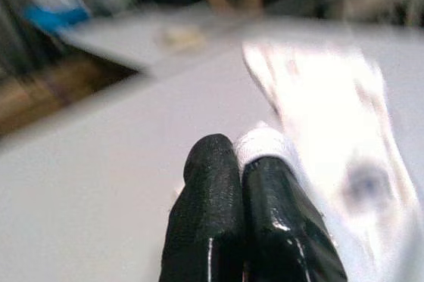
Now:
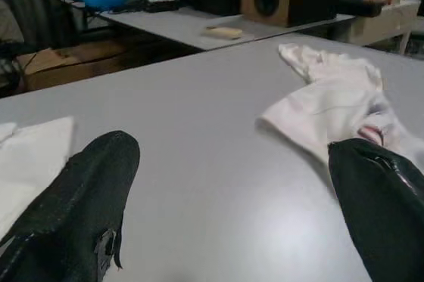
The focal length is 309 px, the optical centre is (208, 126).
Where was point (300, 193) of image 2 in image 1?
out of view
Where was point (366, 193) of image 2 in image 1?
on the gripper
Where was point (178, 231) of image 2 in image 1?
out of view
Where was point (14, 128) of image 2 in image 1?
out of view
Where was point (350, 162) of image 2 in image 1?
on the gripper
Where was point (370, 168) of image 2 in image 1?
on the gripper
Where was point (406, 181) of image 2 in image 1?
on the gripper
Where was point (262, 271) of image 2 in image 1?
out of view
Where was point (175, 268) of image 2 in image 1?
out of view
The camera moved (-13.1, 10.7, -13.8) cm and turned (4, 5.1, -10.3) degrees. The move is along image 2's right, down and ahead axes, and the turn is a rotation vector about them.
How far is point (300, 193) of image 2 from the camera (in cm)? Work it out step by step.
Same point in image 1: out of view, so can't triangulate
Depth by eye ≈ 30.0 cm
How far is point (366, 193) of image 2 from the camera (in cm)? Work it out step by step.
Same point in image 1: it moves with the camera, so can't triangulate
Depth by eye ≈ 7.8 cm
